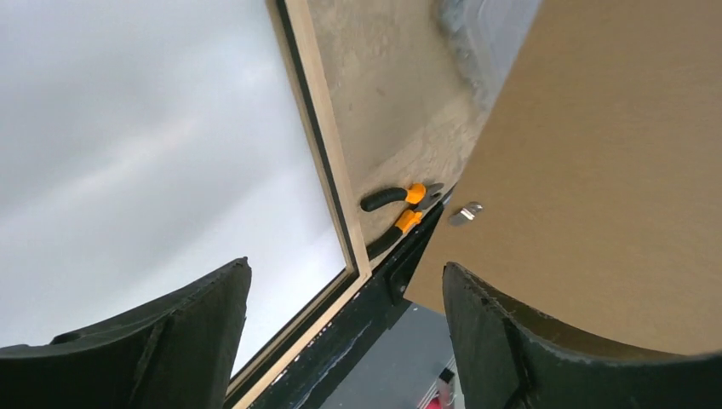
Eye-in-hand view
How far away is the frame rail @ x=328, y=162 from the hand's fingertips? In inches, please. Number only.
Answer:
5.5
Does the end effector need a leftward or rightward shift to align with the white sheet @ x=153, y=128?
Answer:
left
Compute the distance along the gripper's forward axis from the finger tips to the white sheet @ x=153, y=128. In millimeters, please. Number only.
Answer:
71
